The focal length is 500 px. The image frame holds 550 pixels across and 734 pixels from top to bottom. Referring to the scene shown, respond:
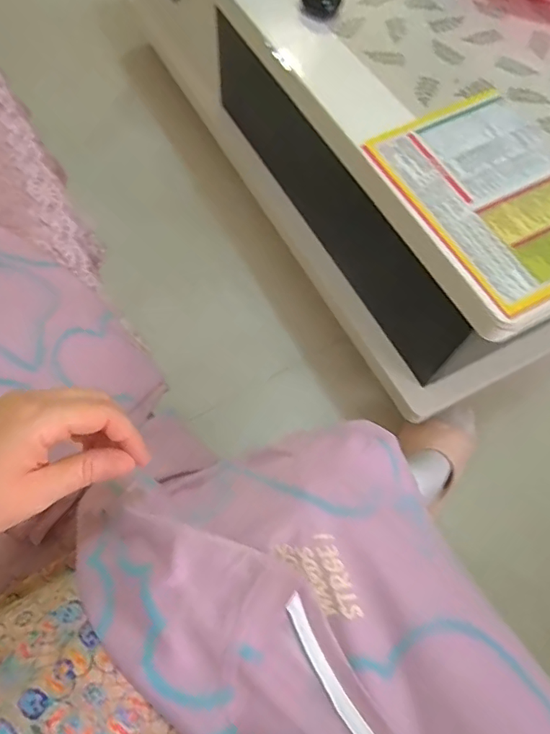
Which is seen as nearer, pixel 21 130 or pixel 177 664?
pixel 177 664

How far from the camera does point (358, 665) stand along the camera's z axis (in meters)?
0.309

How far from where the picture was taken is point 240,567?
311 mm

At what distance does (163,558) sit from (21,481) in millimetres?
102

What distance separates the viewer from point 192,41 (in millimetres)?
954

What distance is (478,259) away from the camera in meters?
0.539

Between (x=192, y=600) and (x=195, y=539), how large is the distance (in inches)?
1.42

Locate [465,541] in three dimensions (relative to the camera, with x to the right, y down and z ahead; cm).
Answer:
(38.4, 35.7, 103.4)

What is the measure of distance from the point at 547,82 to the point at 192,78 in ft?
2.148

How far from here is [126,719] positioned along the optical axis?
11.82 inches

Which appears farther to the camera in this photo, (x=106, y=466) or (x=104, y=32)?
(x=104, y=32)

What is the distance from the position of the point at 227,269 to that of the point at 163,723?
3.010ft

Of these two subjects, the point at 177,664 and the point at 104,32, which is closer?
the point at 177,664

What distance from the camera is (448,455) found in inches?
31.02

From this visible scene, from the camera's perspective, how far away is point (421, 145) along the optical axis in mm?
603

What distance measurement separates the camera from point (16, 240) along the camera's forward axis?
548 millimetres

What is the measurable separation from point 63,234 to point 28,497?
1.357 ft

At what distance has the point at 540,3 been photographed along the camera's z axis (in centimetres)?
72.3

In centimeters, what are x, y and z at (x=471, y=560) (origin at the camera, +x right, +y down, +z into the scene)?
(38.5, 38.5, 100.8)

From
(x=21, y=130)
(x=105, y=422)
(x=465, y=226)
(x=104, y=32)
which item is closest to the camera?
(x=105, y=422)

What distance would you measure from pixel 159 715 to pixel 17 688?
3.67 inches

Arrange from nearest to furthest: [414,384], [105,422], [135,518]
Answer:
[105,422], [135,518], [414,384]

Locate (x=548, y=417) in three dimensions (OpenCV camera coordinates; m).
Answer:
(0.544, 0.103, 1.037)
